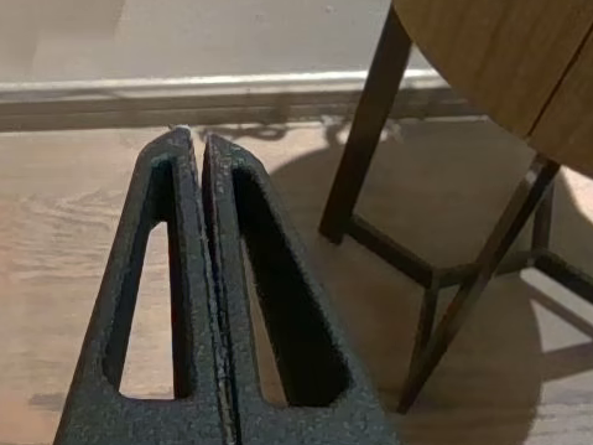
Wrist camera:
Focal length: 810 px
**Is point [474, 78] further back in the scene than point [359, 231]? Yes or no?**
No

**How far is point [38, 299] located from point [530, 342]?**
55.5 centimetres

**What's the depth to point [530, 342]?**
97.6 centimetres

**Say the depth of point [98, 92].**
102.1 centimetres

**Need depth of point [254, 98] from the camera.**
107.0 centimetres

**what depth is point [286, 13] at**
96.1 centimetres

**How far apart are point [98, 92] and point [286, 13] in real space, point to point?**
26.2 centimetres

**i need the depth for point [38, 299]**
90.3 centimetres

